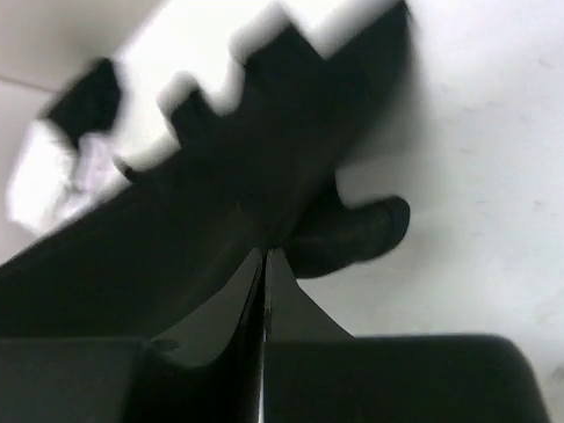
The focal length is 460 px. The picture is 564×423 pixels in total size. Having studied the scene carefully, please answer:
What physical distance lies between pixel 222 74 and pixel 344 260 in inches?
11.30

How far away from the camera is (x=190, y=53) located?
1.711 ft

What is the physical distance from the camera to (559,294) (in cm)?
21.8

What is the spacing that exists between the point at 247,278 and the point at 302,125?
204mm

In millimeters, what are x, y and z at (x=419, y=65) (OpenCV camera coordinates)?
(88, -94, 289)

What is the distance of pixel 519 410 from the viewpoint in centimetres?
3.1

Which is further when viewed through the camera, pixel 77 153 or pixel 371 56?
pixel 77 153

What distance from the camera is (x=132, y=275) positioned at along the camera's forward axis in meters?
0.312

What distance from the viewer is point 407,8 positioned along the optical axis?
0.982 feet

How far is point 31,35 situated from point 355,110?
24.53 inches

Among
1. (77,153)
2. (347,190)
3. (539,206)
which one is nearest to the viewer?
(539,206)

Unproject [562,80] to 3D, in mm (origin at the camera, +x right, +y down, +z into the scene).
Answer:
(141, -66, 225)

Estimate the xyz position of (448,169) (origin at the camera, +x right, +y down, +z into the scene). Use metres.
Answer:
(0.098, -0.025, 0.267)

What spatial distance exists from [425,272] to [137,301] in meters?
0.188

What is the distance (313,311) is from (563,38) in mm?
219

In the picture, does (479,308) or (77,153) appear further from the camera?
(77,153)

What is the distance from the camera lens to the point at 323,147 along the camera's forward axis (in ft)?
0.971

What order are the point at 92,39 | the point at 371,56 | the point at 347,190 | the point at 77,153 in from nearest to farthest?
the point at 371,56, the point at 347,190, the point at 77,153, the point at 92,39

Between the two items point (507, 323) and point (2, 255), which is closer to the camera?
point (507, 323)

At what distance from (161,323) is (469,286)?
193mm

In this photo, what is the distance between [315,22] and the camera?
0.368m

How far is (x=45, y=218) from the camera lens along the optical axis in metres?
0.689

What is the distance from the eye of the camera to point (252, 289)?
0.108 metres
